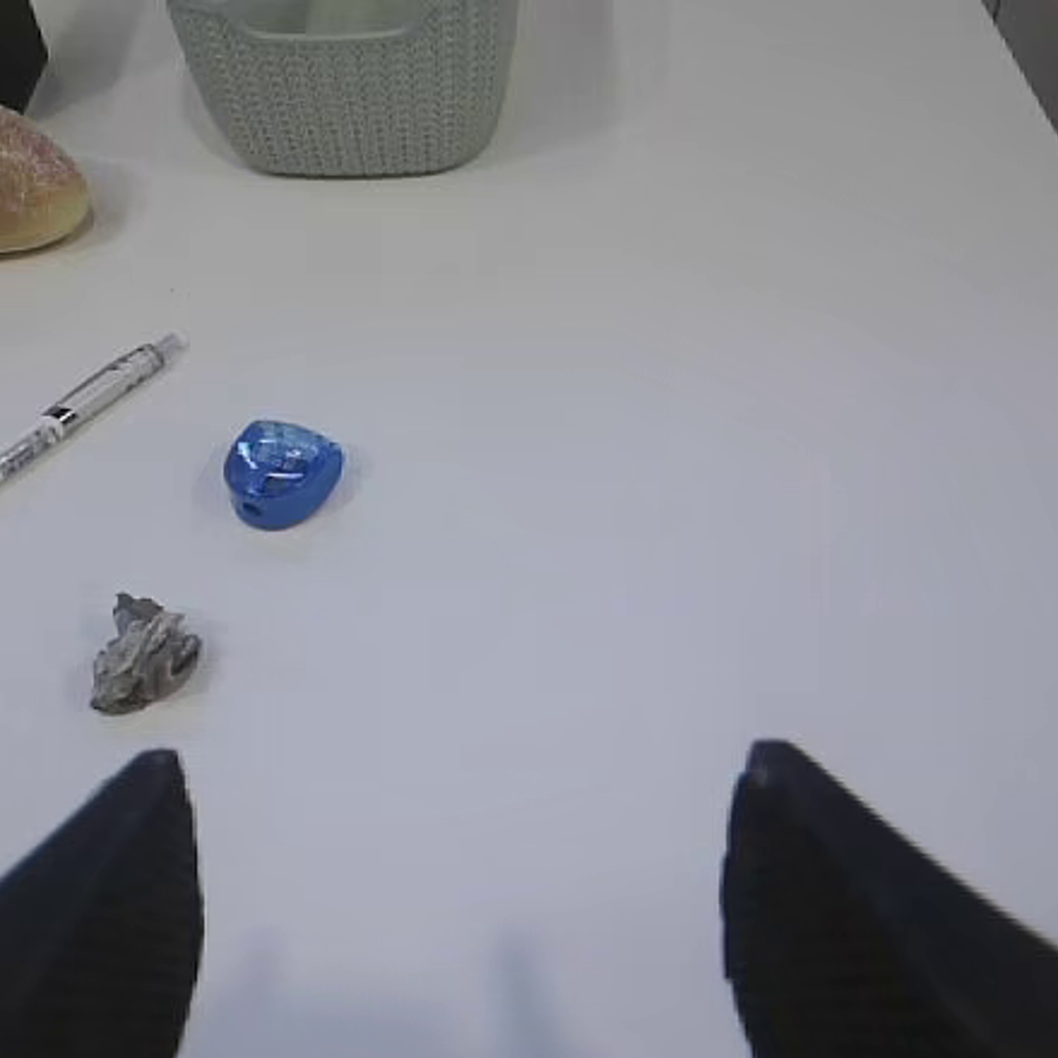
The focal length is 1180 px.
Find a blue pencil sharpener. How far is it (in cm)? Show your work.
Position in the image: (280, 467)
Opposite edges: (254, 524), (302, 429)
Apparent size = √((302 − 254)² + (524 − 429)²) = 106 px
Physical size ≈ 3.9 cm
Depth = focal length × physical size ÷ apparent size = 1180 × 3.9 ÷ 106 = 43.4 cm
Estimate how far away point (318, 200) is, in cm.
53.9
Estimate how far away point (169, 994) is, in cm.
10.8
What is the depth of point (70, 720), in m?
0.377
